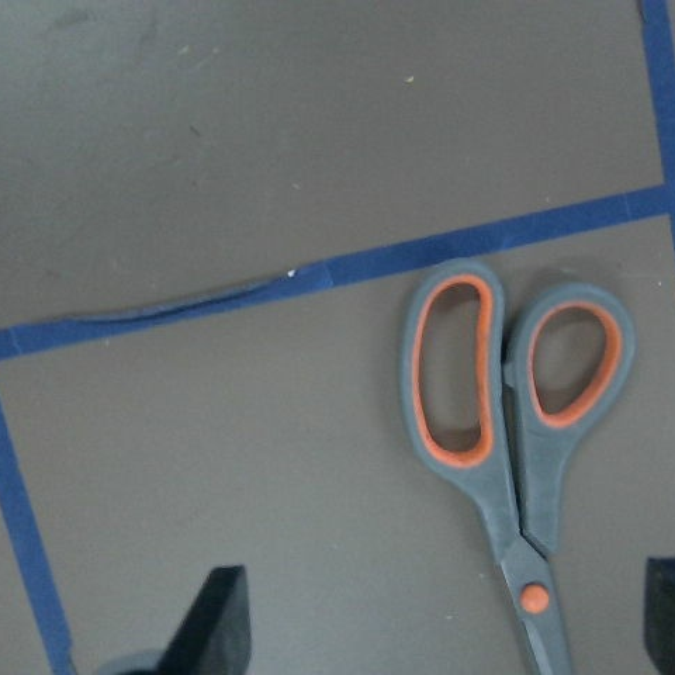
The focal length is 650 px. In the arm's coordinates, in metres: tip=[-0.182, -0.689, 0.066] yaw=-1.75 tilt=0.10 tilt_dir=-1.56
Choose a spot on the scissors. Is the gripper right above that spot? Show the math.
Scissors: pixel (521, 523)
Going straight down, the gripper lands at: (412, 492)
Offset right in the image ≈ 0.036 m
Offset up in the image ≈ -0.011 m
Image right, in the arm's axes = (cos(yaw), sin(yaw)) = (cos(-1.75), sin(-1.75)) = (-0.178, -0.984)
Image up, in the arm's axes = (-sin(yaw), cos(yaw)) = (0.984, -0.178)
Move = offset right × image right + offset up × image up = 0.036 × (-0.178, -0.984) + (-0.011) × (0.984, -0.178) = (-0.017, -0.033) m
Target = tip + move = (-0.182, -0.689) + (-0.017, -0.033) = (-0.199, -0.722) m
Distance to move = √((-0.017)² + (-0.033)²) = 0.037 m
Lined up (within 0.02 m)? 0.037 ≥ 0.02, so no
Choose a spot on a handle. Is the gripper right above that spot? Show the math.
Handle: pixel (477, 470)
Going straight down, the gripper lands at: (412, 492)
Offset right in the image ≈ 0.021 m
Offset up in the image ≈ 0.010 m
Image right, in the arm's axes = (cos(yaw), sin(yaw)) = (cos(-1.75), sin(-1.75)) = (-0.178, -0.984)
Image up, in the arm's axes = (-sin(yaw), cos(yaw)) = (0.984, -0.178)
Move = offset right × image right + offset up × image up = 0.021 × (-0.178, -0.984) + 0.010 × (0.984, -0.178) = (0.006, -0.022) m
Target = tip + move = (-0.182, -0.689) + (0.006, -0.022) = (-0.176, -0.711) m
Distance to move = √(0.006² + (-0.022)²) = 0.023 m
Lined up (within 0.02 m)? 0.023 ≥ 0.02, so no
